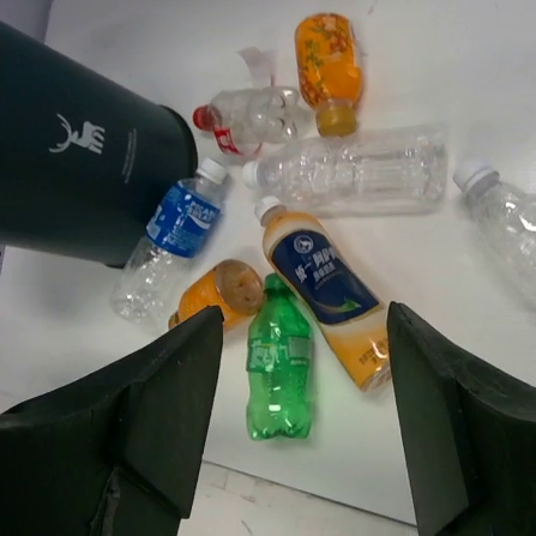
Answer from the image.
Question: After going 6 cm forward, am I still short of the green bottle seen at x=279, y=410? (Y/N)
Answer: Y.

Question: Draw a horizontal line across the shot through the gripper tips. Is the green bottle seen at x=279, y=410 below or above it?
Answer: Below.

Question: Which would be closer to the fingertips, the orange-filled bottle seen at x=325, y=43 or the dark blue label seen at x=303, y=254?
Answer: dark blue label

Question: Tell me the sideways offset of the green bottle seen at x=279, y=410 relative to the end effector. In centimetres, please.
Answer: left 3.2

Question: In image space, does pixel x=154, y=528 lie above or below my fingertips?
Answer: Below.

